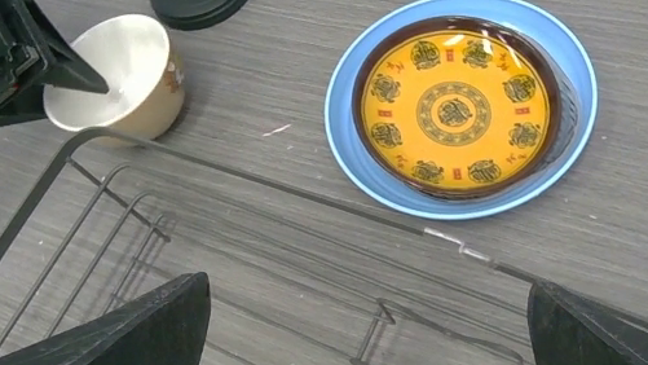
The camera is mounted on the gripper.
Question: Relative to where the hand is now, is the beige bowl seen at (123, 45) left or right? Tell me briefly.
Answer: From what I can see, left.

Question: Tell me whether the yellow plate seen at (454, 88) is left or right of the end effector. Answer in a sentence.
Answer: The answer is right.

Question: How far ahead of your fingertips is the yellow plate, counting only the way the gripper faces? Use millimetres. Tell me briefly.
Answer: Still 272 millimetres.

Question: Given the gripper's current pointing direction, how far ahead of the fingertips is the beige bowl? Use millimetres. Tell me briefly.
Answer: 332 millimetres in the pointing direction.

